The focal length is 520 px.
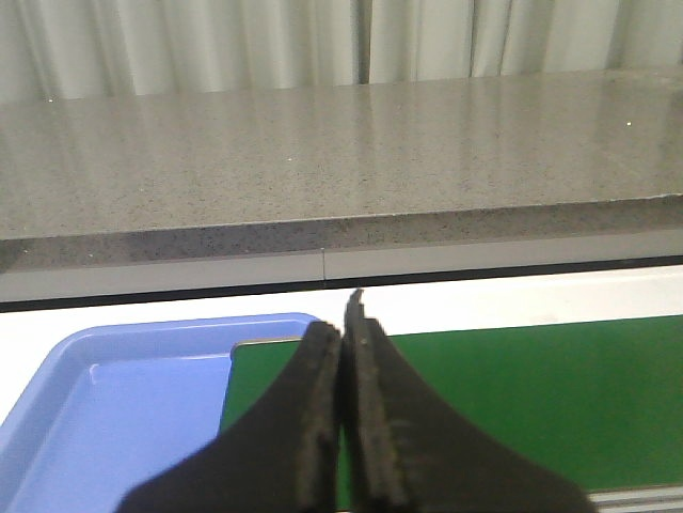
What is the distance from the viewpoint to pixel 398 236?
0.588 m

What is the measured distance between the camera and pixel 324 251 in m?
0.595

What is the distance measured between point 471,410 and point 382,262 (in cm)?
26.4

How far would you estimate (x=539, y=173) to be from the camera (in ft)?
2.114

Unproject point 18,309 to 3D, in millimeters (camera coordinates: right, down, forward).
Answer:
(-377, 89, 615)

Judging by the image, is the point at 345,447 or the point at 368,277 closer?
the point at 345,447

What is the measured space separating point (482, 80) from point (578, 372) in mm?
838

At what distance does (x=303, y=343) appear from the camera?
10.6 centimetres

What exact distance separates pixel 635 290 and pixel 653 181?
12.7 cm

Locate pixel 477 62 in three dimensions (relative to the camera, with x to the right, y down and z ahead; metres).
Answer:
(0.292, -0.367, 1.136)

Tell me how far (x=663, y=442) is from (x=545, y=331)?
0.381ft

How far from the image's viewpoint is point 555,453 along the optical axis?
0.329m

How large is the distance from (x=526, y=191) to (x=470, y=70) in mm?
622

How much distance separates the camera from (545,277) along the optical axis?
61.8 cm

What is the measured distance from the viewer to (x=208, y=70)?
43.64 inches

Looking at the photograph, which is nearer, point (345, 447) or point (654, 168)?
point (345, 447)

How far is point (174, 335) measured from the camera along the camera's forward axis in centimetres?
51.6

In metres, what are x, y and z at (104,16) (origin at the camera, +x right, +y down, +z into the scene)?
(-0.491, -0.444, 1.087)

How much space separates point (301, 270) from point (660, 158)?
0.467 m

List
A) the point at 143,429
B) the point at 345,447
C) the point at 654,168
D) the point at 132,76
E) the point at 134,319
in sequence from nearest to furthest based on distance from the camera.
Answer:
the point at 345,447 → the point at 143,429 → the point at 134,319 → the point at 654,168 → the point at 132,76

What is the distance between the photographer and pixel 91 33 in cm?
111.0

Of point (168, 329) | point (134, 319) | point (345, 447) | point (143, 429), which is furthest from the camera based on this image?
point (134, 319)

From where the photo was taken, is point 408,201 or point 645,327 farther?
point 408,201
